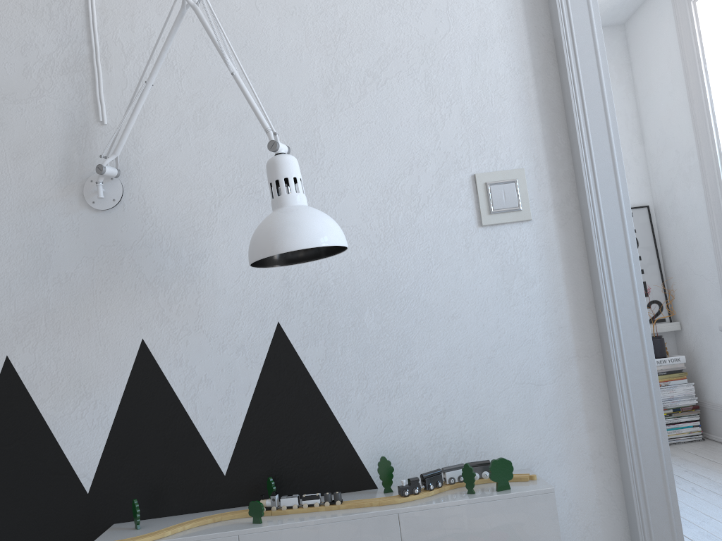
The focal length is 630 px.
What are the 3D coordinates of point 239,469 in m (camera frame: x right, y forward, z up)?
(-0.28, 1.45, -0.45)

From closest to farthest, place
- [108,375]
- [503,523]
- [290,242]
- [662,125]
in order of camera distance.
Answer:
[290,242] → [503,523] → [108,375] → [662,125]

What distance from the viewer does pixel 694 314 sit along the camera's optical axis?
4.08m

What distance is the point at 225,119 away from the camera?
1.52m

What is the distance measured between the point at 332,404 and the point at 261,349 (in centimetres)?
21

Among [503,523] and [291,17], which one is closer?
[503,523]

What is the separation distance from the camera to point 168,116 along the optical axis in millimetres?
1513

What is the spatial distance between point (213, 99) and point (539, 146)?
31.6 inches

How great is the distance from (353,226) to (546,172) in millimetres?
490

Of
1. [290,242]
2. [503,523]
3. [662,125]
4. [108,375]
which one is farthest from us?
[662,125]

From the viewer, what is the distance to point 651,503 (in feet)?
4.65

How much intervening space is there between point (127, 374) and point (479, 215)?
2.99 ft

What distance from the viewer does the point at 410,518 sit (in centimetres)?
128

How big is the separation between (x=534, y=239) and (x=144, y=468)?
42.0 inches

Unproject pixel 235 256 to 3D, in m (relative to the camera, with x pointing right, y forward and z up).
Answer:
(-0.30, 1.49, 0.04)

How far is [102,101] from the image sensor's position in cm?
151

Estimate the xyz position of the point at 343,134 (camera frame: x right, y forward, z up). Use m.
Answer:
(-0.04, 1.52, 0.34)

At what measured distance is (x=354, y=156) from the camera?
152 cm

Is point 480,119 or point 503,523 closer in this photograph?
point 503,523

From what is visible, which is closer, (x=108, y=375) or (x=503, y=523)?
(x=503, y=523)

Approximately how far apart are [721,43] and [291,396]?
3.56 m

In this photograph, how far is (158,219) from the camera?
149 cm

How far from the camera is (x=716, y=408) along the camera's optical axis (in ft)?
12.9
